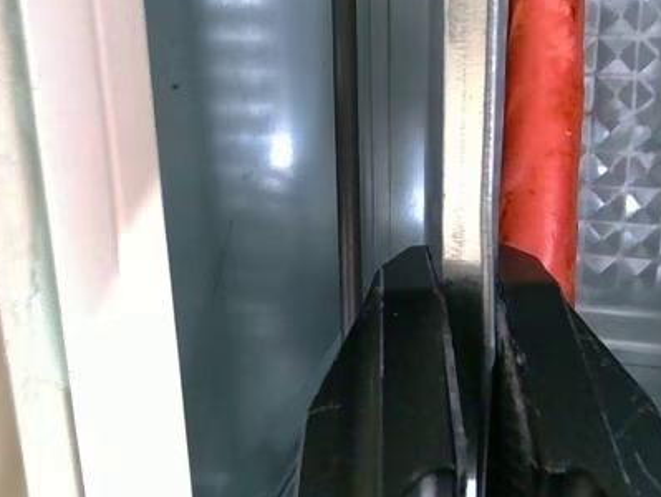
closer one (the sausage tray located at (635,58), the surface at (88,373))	The surface at (88,373)
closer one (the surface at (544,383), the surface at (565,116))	The surface at (544,383)
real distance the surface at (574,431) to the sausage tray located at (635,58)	23.5 cm
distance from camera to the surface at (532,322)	7.0 cm
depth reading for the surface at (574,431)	6.0 cm
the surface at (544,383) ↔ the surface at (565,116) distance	5.1 cm
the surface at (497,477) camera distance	7.0 cm
